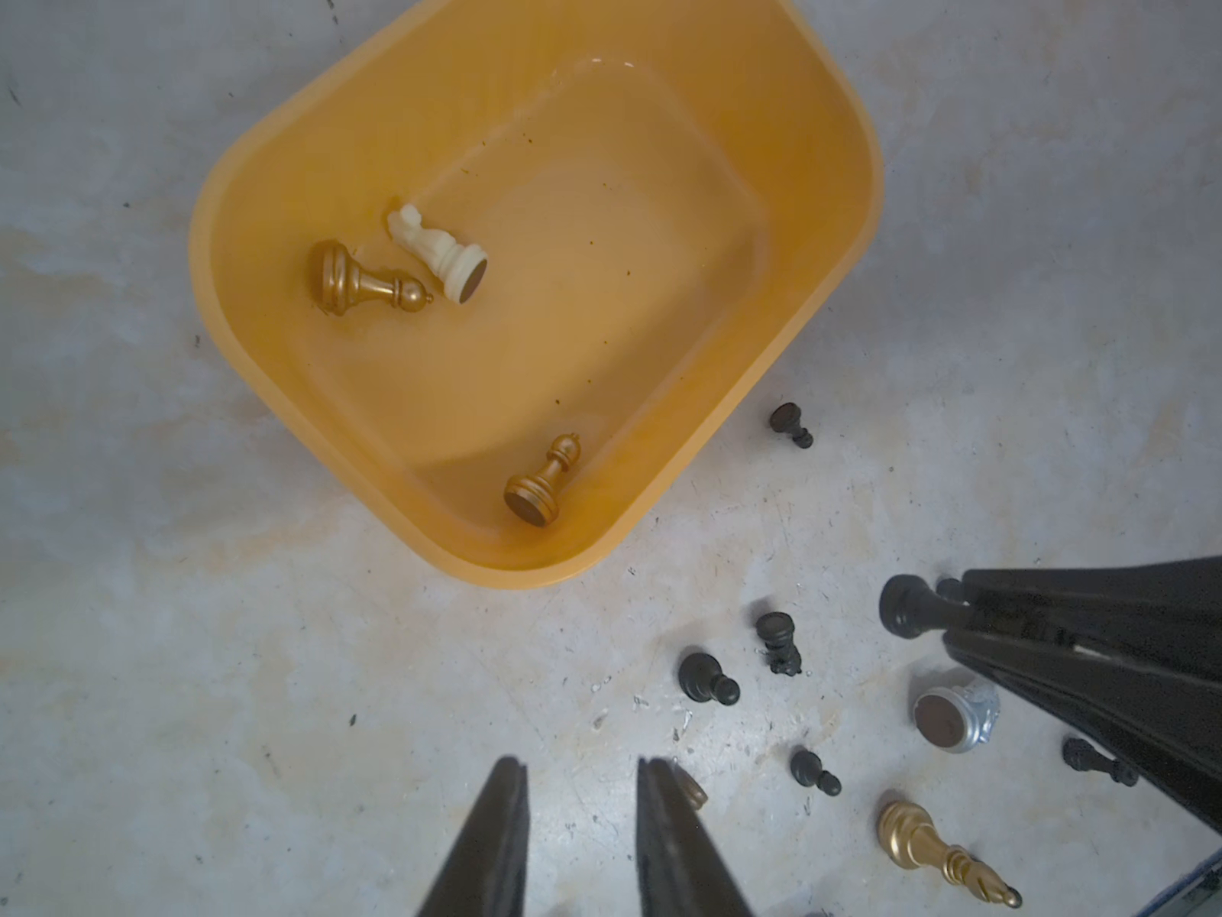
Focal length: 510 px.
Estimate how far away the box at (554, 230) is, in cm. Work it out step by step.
Real size ≈ 16.6 cm
Endpoints: (364, 43), (734, 407)
Size in pixels = √((734 - 364)² + (407 - 43)²) = 519 px
Depth = focal length · real size / size in pixels = 510 · 16.6 / 519 = 16.3 cm
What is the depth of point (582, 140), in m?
0.247
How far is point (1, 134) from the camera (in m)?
0.193
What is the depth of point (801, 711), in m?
0.255
